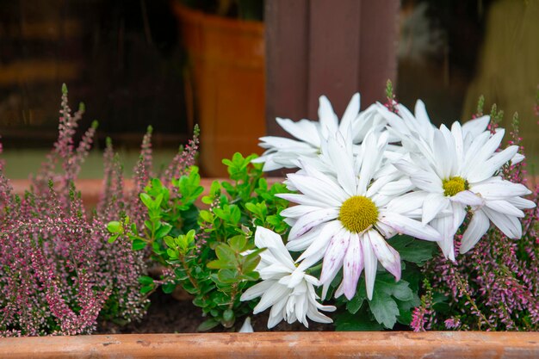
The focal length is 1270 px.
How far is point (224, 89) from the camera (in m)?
1.464
